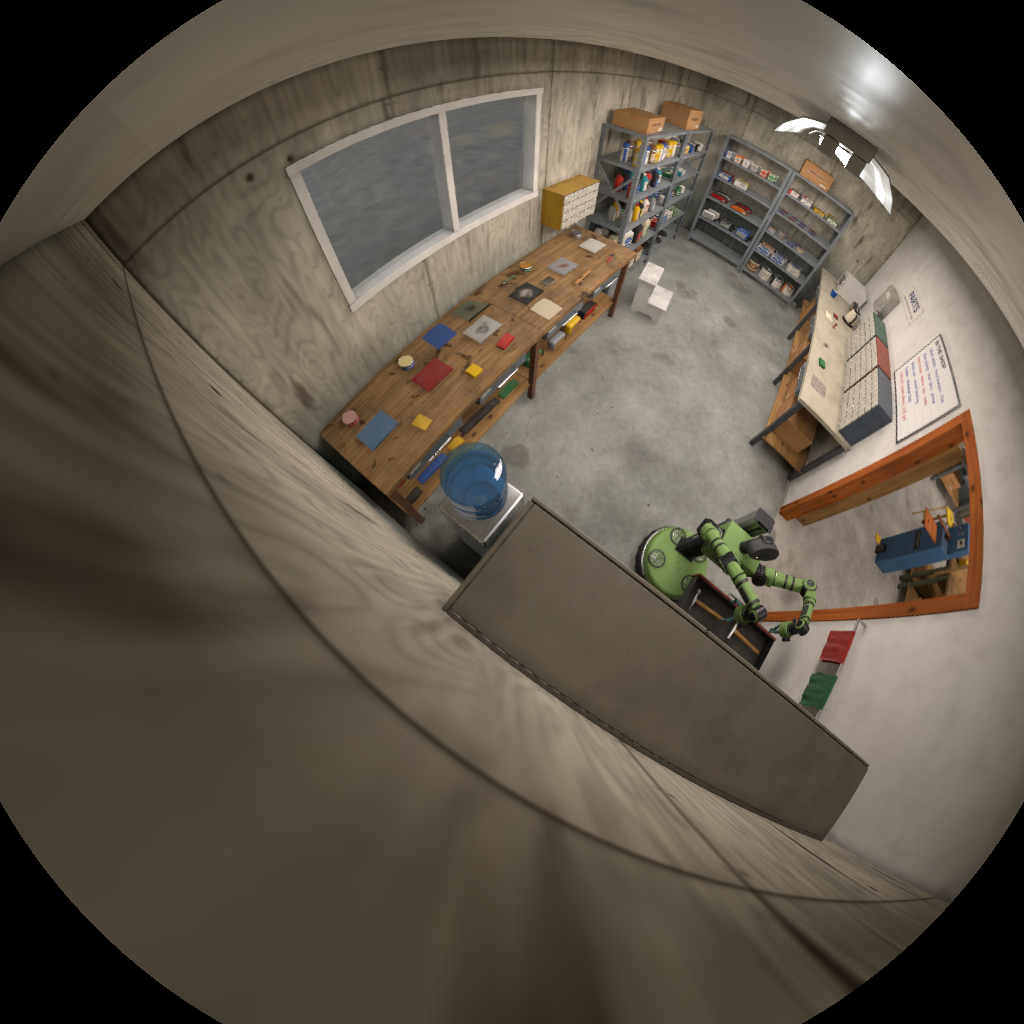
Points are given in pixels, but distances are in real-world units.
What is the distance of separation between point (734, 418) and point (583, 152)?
281.9 centimetres

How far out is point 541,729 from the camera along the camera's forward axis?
340mm

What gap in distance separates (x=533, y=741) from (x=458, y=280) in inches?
99.49

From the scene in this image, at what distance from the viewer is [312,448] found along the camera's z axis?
6.501 feet

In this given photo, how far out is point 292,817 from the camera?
6.1 cm

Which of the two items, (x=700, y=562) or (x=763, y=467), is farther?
(x=763, y=467)

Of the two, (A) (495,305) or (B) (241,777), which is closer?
(B) (241,777)

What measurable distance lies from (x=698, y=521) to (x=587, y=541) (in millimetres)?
2482

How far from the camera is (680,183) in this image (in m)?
3.222

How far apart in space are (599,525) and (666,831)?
2553 mm

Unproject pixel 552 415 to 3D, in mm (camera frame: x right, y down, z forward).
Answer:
(346, -825, 2944)

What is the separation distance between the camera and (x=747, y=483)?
9.167 ft

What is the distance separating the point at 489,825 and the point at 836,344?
440.0 centimetres

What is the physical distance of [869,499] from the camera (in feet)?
5.946

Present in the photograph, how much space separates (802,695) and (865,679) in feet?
1.130

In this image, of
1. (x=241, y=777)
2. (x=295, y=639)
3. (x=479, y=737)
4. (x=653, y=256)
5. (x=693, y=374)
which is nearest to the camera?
(x=241, y=777)

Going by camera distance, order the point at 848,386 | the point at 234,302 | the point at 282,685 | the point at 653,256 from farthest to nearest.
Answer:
the point at 653,256, the point at 848,386, the point at 234,302, the point at 282,685

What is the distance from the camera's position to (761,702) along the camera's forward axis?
0.573 meters

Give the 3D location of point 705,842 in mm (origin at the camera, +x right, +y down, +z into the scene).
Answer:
(203, 347, 215)

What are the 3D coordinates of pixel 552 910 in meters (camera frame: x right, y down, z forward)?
(0.016, 0.158, 0.075)

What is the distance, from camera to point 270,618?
0.514 feet

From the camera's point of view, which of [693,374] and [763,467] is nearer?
[763,467]

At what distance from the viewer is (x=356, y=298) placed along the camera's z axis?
1500 mm
